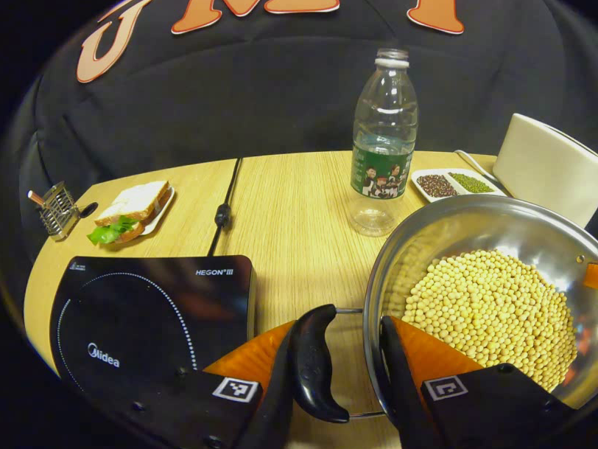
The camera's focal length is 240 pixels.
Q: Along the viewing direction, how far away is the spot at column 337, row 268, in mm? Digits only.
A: 233
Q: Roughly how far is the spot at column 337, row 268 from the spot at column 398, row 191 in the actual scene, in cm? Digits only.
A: 10.7
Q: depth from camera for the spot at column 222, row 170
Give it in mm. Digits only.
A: 431
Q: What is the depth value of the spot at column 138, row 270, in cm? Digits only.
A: 17.5
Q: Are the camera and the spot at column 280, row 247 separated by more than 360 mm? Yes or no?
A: No.
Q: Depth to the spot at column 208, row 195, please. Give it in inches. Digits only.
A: 14.3
